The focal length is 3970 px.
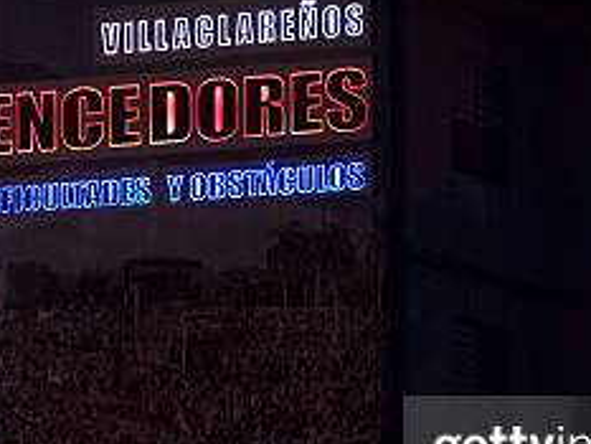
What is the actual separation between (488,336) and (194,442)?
516cm

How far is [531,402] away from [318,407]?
15.4 feet

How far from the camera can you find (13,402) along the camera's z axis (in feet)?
197

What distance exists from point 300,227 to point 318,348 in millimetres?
1802

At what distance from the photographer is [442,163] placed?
2332 inches

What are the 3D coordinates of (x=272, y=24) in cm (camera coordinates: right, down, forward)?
(-34, -291, 5844)

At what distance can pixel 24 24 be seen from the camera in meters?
60.4

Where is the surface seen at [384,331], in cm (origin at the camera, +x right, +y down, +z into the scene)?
(129, 159, 5771)

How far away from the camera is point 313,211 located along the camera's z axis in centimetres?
5799

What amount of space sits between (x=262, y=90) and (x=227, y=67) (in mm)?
739

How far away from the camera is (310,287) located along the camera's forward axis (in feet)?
190

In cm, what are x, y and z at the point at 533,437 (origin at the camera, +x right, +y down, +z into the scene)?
(368, 333, 6117)

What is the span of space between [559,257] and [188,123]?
6969 mm

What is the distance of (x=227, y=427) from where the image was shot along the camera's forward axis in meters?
58.4

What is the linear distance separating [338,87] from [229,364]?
439cm

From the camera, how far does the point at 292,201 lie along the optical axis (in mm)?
58112

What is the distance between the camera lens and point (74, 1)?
6005 centimetres

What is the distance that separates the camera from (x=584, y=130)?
205 ft
